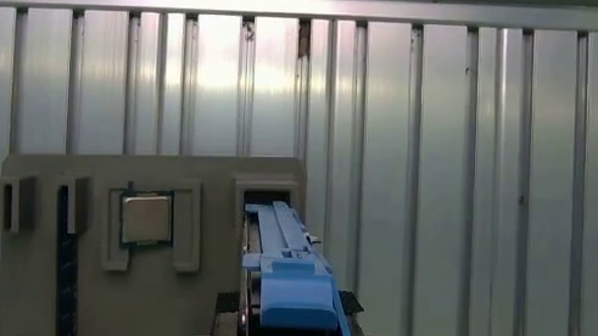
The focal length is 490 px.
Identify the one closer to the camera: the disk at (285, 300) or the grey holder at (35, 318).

The disk.

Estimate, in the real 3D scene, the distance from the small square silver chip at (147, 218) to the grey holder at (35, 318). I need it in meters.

~0.104m.

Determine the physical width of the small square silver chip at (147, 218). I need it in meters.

~0.033m.

